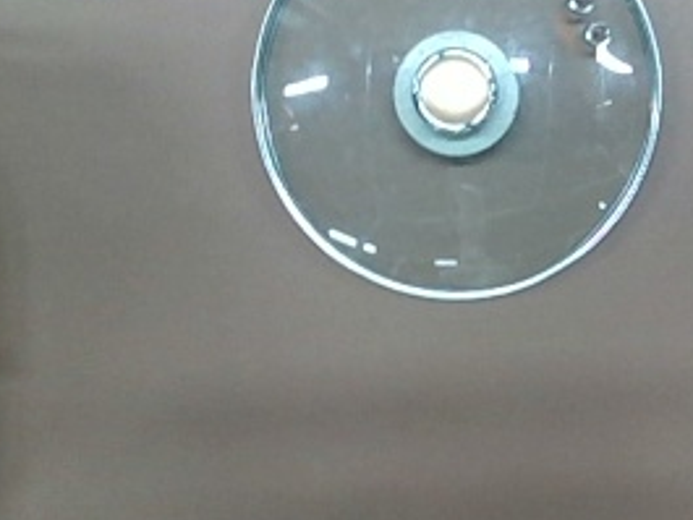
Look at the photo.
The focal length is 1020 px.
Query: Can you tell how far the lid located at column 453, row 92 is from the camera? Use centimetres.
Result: Its depth is about 54 cm.
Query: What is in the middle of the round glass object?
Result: A pale, cream-coloured knob
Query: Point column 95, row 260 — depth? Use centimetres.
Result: The camera is 64 cm from point column 95, row 260.
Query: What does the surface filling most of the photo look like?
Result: Plain, smooth and greyish brown
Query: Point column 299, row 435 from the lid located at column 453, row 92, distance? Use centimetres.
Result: Close to 24 cm.
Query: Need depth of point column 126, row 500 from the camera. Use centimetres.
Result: 65 cm or so.
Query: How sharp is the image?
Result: It is rather soft and grainy, with little fine detail.
